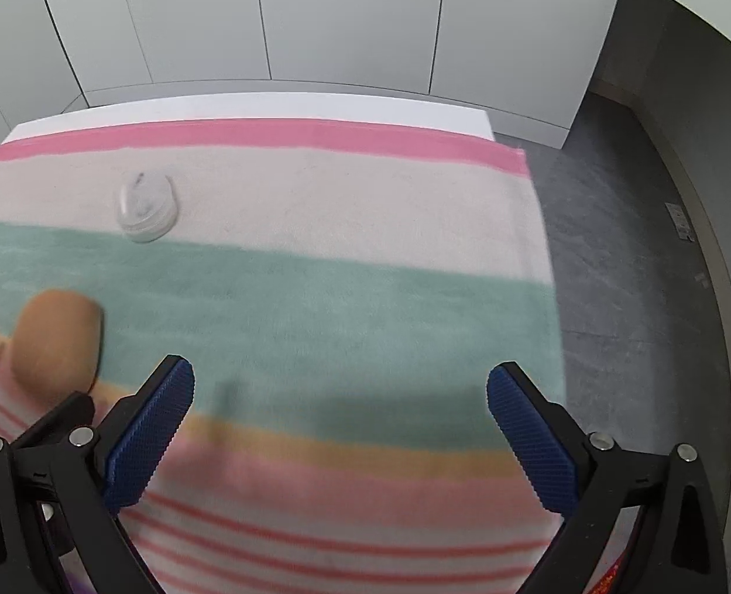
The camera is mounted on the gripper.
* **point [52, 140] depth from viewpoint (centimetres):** 22.8
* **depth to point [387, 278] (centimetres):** 17.3
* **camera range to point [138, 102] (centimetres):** 24.9
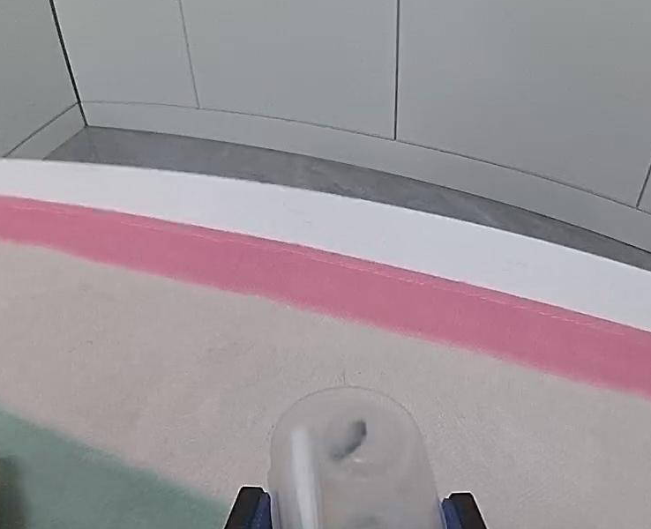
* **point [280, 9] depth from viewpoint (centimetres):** 95.9
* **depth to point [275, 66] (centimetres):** 105.3
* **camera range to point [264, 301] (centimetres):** 21.1
